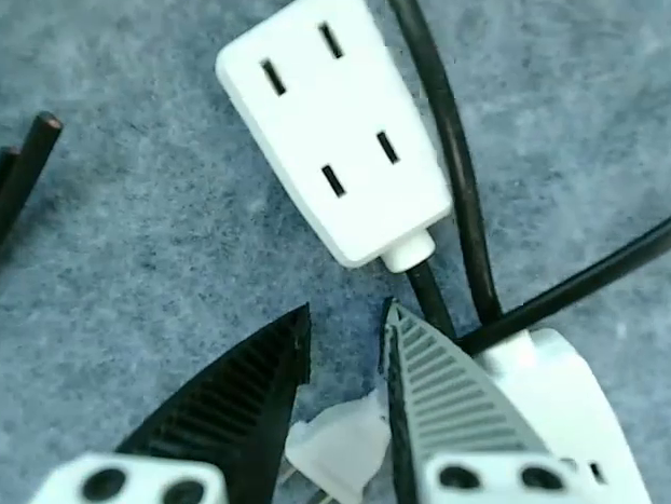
Compared with the white outlet socket at pixel [333, 124], point [3, 284] is farther from the lens by 2.4 cm.
The depth of the loose white two-prong plug at pixel [333, 449] exceeds that of point [336, 128] by 2.6 cm.
Along the camera's viewing axis, point [177, 178] is 12.4 cm out.
The z-distance from the camera to point [515, 283] is 13.0 cm.
Judging by eye, point [29, 323] is 13.3 cm from the camera.
The camera is separated from point [109, 322] by 13.3 cm.
Point [639, 259] is at a depth of 11.6 cm.
